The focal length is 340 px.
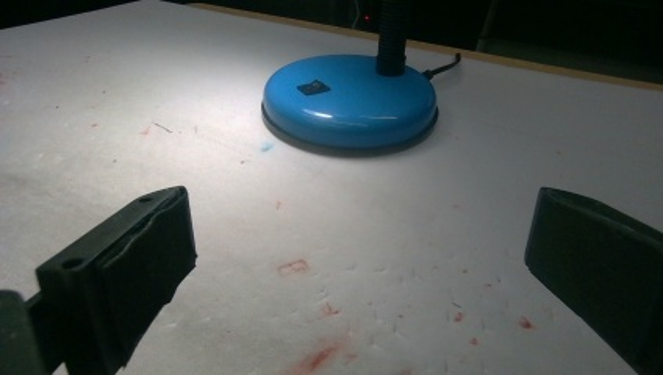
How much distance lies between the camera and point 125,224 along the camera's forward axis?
68 mm

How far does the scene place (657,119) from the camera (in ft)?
0.951

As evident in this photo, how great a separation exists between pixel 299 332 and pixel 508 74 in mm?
352

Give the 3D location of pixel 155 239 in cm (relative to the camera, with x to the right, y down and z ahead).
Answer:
(-3.7, 1.1, 7.2)

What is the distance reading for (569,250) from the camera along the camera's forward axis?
7.6 centimetres

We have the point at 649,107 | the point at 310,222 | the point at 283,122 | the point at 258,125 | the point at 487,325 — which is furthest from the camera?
the point at 649,107

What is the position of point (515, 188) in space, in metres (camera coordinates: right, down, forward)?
(0.115, 0.001, 0.211)

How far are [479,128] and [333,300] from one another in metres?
0.192

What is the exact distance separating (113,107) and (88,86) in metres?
0.059

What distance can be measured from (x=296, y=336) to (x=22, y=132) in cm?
26.2

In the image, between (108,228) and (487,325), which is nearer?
(108,228)

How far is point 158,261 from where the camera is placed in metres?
0.072

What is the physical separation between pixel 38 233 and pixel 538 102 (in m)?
0.379

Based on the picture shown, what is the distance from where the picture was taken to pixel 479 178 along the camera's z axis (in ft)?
0.710

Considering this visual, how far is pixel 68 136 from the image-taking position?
24.5 cm

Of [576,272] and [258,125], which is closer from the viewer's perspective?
[576,272]

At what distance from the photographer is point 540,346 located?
133 mm

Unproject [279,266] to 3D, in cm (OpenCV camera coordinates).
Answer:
(-2.5, 3.8, 16.1)

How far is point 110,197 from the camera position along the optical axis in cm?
19.6

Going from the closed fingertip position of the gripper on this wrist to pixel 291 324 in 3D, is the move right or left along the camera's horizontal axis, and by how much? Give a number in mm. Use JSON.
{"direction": "left", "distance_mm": 25}

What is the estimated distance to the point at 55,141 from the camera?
0.240 metres

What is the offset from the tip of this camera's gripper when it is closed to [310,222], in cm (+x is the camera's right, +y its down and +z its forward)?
(-2.0, 1.3, 7.2)

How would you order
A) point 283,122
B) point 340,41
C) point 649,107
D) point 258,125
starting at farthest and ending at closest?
point 340,41 > point 649,107 > point 258,125 > point 283,122

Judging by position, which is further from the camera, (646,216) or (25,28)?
(25,28)

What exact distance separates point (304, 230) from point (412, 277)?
5.9cm

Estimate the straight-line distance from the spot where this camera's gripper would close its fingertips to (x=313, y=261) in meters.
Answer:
0.062

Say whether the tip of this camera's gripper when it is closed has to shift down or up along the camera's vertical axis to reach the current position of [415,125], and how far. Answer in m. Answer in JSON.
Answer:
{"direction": "up", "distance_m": 0.049}
